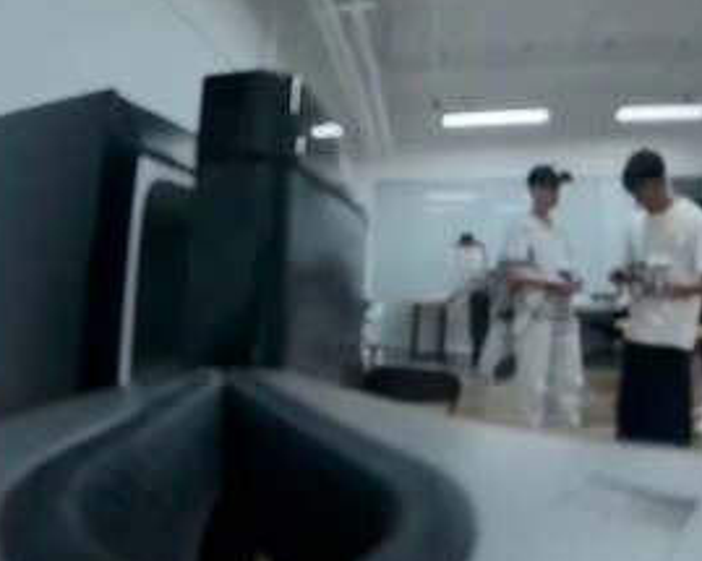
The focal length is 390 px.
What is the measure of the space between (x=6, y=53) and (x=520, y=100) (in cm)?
598.9

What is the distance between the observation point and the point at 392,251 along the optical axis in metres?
5.628

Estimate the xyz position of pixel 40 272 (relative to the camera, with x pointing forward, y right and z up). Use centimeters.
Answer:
(11.8, -11.3, -0.3)

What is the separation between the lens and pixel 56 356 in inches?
4.61

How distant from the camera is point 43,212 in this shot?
4.59 inches

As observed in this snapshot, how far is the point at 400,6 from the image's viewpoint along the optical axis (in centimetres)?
351.8

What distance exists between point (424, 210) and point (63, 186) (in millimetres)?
5643

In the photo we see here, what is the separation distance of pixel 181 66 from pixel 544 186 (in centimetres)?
212.0

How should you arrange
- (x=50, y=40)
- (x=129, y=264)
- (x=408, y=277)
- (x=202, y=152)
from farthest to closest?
(x=408, y=277) → (x=50, y=40) → (x=129, y=264) → (x=202, y=152)

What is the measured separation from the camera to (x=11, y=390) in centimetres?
12.3

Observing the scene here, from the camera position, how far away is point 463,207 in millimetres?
5468

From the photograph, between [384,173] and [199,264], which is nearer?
[199,264]

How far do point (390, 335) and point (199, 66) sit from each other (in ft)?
15.014

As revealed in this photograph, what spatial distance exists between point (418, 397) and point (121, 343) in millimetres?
1681

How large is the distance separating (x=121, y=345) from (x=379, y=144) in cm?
529.0

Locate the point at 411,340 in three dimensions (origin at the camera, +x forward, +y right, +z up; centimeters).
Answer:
(544.1, 78.1, -77.9)

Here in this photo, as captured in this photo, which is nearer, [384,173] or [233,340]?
[233,340]

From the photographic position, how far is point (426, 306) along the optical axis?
538.5 cm

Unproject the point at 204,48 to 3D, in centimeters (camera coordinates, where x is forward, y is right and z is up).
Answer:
(145.4, -60.5, 102.8)

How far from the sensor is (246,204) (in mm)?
111

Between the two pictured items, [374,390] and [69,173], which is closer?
[69,173]

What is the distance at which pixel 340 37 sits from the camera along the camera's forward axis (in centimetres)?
245.1

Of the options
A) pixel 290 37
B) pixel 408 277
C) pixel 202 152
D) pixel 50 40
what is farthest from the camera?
pixel 408 277
